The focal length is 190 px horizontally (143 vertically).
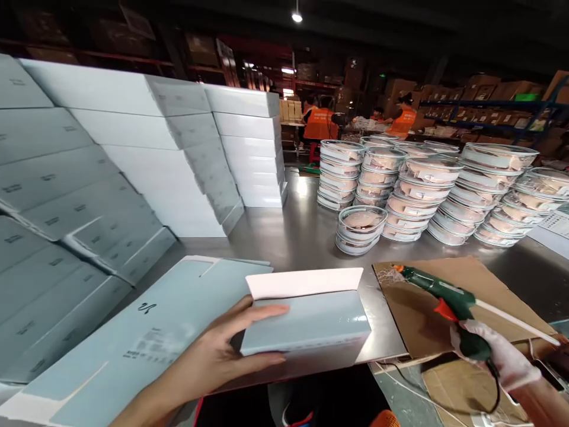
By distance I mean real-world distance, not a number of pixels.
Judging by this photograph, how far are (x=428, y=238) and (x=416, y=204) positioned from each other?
0.759ft

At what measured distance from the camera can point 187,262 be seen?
53.3 centimetres

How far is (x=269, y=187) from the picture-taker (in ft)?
4.67

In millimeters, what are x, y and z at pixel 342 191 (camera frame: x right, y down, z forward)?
(210, -108, 675)

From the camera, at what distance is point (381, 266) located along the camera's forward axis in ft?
1.49

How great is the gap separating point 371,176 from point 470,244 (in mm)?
494

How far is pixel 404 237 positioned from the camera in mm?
534

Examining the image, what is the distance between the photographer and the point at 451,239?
0.49 m

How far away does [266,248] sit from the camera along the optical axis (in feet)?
3.14

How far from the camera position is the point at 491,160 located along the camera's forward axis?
31.8 centimetres

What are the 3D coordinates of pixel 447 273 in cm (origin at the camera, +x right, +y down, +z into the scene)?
(41.9, 21.1, 39.2)

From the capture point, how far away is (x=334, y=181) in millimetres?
665

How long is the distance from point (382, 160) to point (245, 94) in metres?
0.39

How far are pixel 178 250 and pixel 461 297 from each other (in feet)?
2.46

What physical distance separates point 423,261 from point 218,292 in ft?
1.73

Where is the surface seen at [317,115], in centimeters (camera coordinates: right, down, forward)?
(49.7, -197.2, 286.3)

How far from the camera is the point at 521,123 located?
193.2cm
